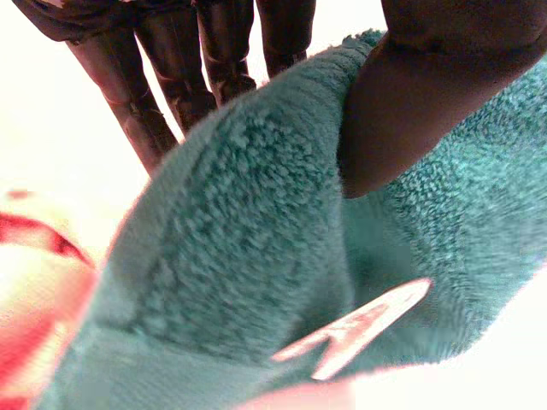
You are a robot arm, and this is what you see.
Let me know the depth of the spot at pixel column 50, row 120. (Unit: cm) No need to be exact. about 58cm
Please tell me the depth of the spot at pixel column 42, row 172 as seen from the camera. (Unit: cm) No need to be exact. about 59cm
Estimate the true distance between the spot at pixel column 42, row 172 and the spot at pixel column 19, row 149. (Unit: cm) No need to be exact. about 5cm
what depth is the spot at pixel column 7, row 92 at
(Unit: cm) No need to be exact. about 55cm
